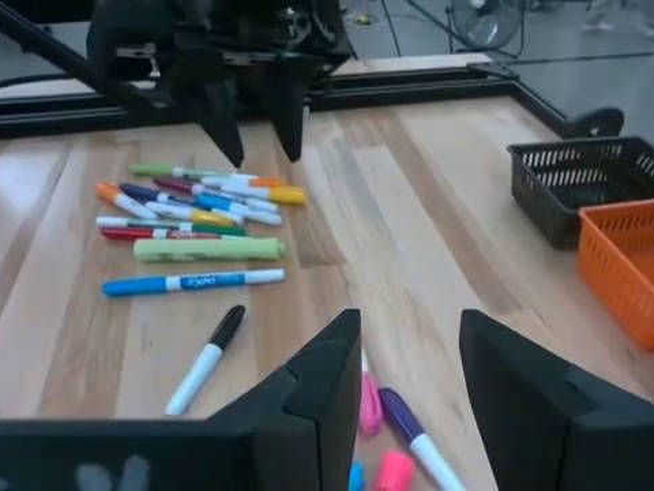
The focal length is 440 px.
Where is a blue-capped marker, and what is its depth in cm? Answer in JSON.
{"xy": [147, 285], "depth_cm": 33.8}
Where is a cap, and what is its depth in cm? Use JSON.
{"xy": [397, 464], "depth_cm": 24.0}
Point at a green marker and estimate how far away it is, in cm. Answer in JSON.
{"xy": [102, 220], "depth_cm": 39.4}
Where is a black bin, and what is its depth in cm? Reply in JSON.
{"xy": [590, 171], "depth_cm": 47.2}
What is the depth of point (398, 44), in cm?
322.7
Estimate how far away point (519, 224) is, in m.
0.427
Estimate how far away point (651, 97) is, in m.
2.858
